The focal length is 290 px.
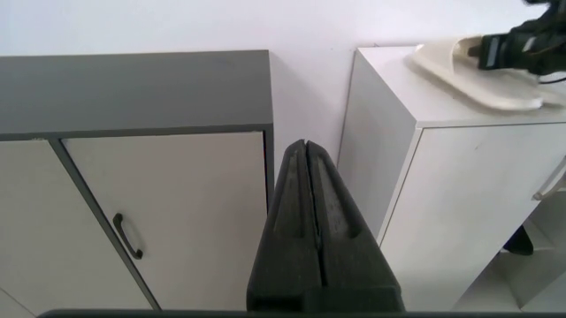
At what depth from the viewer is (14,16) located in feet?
1.631

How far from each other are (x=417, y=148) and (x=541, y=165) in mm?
199

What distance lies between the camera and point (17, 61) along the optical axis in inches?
20.44

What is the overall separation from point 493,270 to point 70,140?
1.080 meters

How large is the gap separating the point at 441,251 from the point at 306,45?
0.462m

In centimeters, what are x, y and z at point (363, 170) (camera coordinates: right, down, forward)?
(15.5, 1.6, 55.3)

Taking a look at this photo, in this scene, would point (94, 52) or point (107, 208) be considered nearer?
point (107, 208)

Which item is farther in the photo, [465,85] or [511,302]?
[511,302]

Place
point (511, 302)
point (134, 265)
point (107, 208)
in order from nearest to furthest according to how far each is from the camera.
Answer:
point (107, 208) < point (134, 265) < point (511, 302)

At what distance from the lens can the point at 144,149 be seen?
13.61 inches

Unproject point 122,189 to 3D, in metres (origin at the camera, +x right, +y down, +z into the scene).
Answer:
(-0.209, 0.036, 0.387)

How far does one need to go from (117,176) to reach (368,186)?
39.8 centimetres

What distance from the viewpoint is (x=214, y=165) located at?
364 millimetres

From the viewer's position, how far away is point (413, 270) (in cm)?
58.5

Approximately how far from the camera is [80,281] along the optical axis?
54.1 centimetres

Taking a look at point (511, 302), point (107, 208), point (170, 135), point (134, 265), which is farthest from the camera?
point (511, 302)

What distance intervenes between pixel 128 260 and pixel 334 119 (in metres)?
0.493

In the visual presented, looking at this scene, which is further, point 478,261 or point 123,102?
point 478,261

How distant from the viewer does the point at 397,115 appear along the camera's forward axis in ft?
1.292

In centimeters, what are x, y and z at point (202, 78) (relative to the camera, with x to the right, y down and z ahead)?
(-11.9, -12.8, 44.6)

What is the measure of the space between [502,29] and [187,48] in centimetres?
60.4

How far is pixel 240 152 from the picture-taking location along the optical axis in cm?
35.1

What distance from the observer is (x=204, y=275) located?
1.770ft
